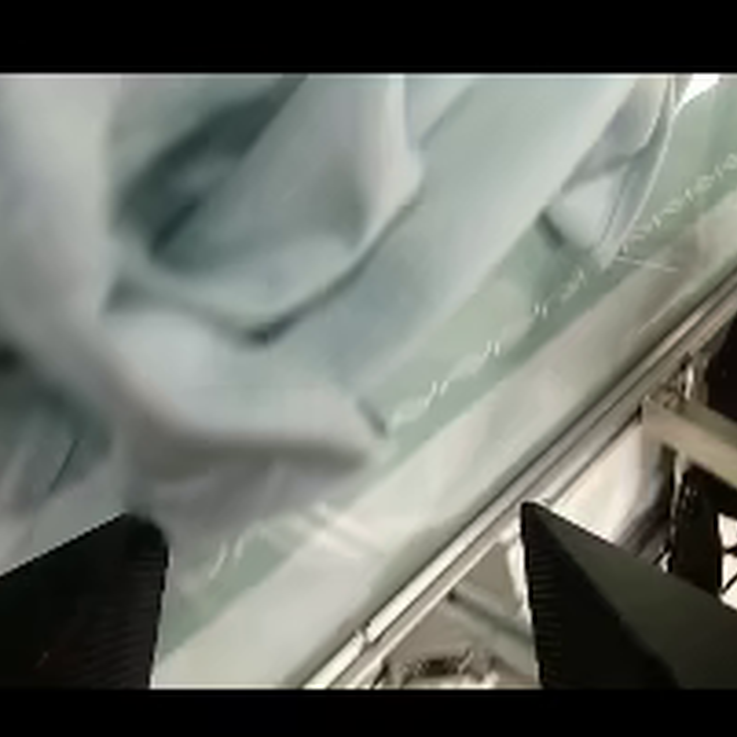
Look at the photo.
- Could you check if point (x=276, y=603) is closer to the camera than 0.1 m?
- no
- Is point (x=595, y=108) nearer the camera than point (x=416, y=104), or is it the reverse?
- point (x=416, y=104)
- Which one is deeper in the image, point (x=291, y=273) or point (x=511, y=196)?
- point (x=511, y=196)
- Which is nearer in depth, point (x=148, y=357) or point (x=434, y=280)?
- point (x=148, y=357)
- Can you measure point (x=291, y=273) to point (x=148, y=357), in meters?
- roughly 0.054 m
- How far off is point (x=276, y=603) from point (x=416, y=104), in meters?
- roughly 0.169 m
